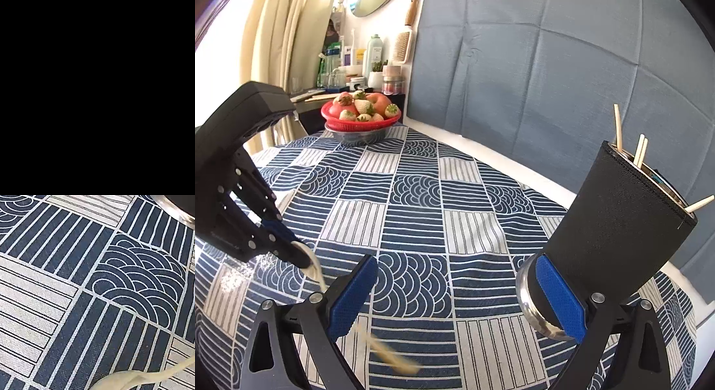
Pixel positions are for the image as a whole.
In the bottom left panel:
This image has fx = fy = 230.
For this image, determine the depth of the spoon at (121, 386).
In this image, the depth of the spoon at (121, 386) is roughly 13.0 cm.

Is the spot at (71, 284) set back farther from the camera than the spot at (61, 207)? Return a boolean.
False

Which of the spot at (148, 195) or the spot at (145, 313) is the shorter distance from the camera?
Between the spot at (148, 195) and the spot at (145, 313), the one closer to the camera is the spot at (145, 313).

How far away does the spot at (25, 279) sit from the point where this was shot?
The spot at (25, 279) sits 15.8 cm from the camera.

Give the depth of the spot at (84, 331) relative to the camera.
In camera coordinates, the spot at (84, 331) has a depth of 14.9 cm.

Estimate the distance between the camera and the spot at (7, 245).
In camera coordinates, the spot at (7, 245) has a depth of 17.0 cm.

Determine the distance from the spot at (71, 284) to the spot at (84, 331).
The 3D distance between the spot at (71, 284) and the spot at (84, 331) comes to 3.7 cm.

